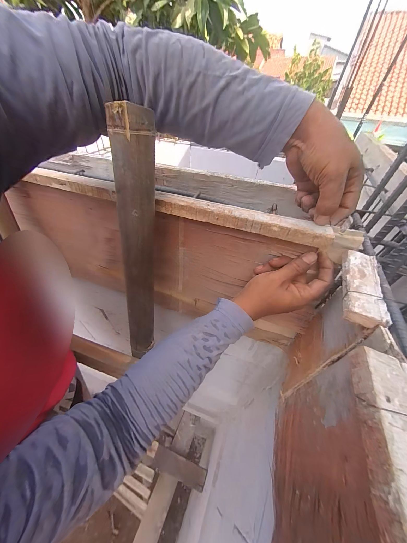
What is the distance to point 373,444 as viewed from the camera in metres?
0.123

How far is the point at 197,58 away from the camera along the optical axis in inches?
8.15

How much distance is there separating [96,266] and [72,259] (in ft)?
0.264

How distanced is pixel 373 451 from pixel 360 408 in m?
0.026

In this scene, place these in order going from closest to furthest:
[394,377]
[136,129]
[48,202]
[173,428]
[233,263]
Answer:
[394,377], [136,129], [233,263], [48,202], [173,428]

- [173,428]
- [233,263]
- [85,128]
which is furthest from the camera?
[173,428]

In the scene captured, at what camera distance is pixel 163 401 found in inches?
10.01

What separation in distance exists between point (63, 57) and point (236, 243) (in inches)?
11.33

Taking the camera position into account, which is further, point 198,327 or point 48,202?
point 48,202

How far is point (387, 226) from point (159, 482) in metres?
2.402

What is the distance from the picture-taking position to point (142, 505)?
172.1cm

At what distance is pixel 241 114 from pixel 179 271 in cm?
28.1

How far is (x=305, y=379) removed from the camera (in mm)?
303

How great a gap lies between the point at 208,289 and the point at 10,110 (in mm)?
353

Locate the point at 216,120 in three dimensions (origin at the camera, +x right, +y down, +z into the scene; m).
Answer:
(0.017, -0.191, 0.240)

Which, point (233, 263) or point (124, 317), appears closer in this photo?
point (233, 263)

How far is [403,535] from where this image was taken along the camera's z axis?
9.4cm

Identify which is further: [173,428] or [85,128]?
[173,428]

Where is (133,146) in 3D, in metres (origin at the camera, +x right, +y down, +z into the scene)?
(-0.080, -0.143, 0.217)

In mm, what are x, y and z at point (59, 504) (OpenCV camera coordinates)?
(-131, 211, 172)

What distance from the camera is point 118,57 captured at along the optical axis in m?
0.211

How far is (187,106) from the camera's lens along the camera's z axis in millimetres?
237

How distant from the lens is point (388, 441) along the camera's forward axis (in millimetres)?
117
